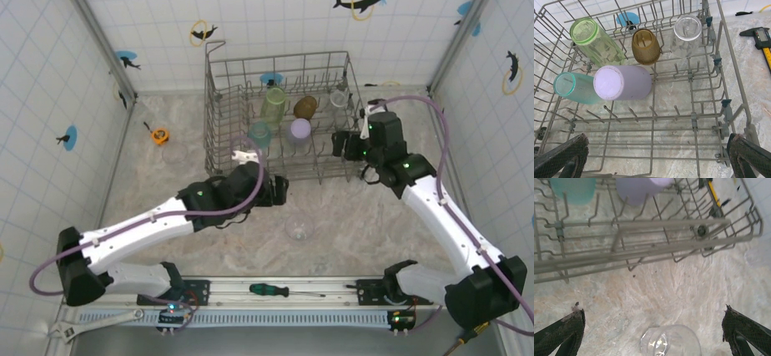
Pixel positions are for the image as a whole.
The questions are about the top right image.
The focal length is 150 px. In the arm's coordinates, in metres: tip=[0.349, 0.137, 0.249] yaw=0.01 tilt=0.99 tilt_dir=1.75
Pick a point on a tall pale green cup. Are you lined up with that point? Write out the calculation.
Tall pale green cup: pixel (595, 38)
Where the gripper would land if lowered vertically: (686, 162)
Gap right in the image: about -0.148 m
Gap up in the image: about 0.219 m
Image right, in the arm's axes = (cos(yaw), sin(yaw)) = (cos(0.01), sin(0.01)) = (1.000, 0.010)
Image up, in the arm's axes = (-sin(yaw), cos(yaw)) = (-0.010, 1.000)
Move = gap right * image right + gap up * image up = -0.148 * (1.000, 0.010) + 0.219 * (-0.010, 1.000) = (-0.150, 0.218) m
Goal = tip + move = (0.349, 0.137) + (-0.150, 0.218) = (0.199, 0.355) m
Distance to move = sqrt((-0.150)^2 + 0.218^2) = 0.265 m
Lined up (within 0.02 m)? 0.265 >= 0.02, so no
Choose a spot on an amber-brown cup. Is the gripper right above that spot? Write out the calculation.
Amber-brown cup: pixel (645, 46)
Where the gripper would land if lowered vertically: (686, 162)
Gap right in the image: about -0.062 m
Gap up in the image: about 0.236 m
Image right, in the arm's axes = (cos(yaw), sin(yaw)) = (cos(0.01), sin(0.01)) = (1.000, 0.010)
Image up, in the arm's axes = (-sin(yaw), cos(yaw)) = (-0.010, 1.000)
Move = gap right * image right + gap up * image up = -0.062 * (1.000, 0.010) + 0.236 * (-0.010, 1.000) = (-0.064, 0.235) m
Goal = tip + move = (0.349, 0.137) + (-0.064, 0.235) = (0.285, 0.372) m
Distance to move = sqrt((-0.064)^2 + 0.235^2) = 0.244 m
Lined up (within 0.02 m)? 0.244 >= 0.02, so no
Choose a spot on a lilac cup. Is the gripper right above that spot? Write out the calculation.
Lilac cup: pixel (623, 82)
Where the gripper would land if lowered vertically: (686, 162)
Gap right in the image: about -0.080 m
Gap up in the image: about 0.114 m
Image right, in the arm's axes = (cos(yaw), sin(yaw)) = (cos(0.01), sin(0.01)) = (1.000, 0.010)
Image up, in the arm's axes = (-sin(yaw), cos(yaw)) = (-0.010, 1.000)
Move = gap right * image right + gap up * image up = -0.080 * (1.000, 0.010) + 0.114 * (-0.010, 1.000) = (-0.081, 0.113) m
Goal = tip + move = (0.349, 0.137) + (-0.081, 0.113) = (0.268, 0.250) m
Distance to move = sqrt((-0.081)^2 + 0.113^2) = 0.139 m
Lined up (within 0.02 m)? 0.139 >= 0.02, so no
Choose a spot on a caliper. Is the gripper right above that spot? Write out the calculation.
Caliper: pixel (758, 35)
Where the gripper would land if lowered vertically: (686, 162)
Gap right in the image: about 0.218 m
Gap up in the image: about 0.292 m
Image right, in the arm's axes = (cos(yaw), sin(yaw)) = (cos(0.01), sin(0.01)) = (1.000, 0.010)
Image up, in the arm's axes = (-sin(yaw), cos(yaw)) = (-0.010, 1.000)
Move = gap right * image right + gap up * image up = 0.218 * (1.000, 0.010) + 0.292 * (-0.010, 1.000) = (0.215, 0.294) m
Goal = tip + move = (0.349, 0.137) + (0.215, 0.294) = (0.564, 0.431) m
Distance to move = sqrt(0.215^2 + 0.294^2) = 0.364 m
Lined up (within 0.02 m)? 0.364 >= 0.02, so no
